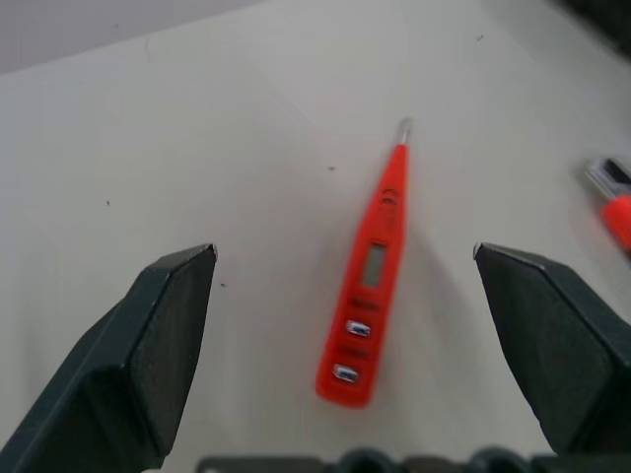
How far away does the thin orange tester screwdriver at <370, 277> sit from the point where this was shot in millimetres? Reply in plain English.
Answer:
Estimated at 128mm.
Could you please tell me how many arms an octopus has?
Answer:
Eight arms
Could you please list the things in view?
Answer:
I can see a slim red pen-like tool with a small display, part of a red and metallic object at the right edge, a dark object in the top right corner, and dark gripper parts on a pale surface.
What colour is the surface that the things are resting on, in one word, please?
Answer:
White
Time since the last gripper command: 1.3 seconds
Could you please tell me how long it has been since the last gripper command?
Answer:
1.3 seconds
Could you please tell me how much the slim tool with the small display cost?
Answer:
I'm sorry, but the photo doesn't show what it cost.
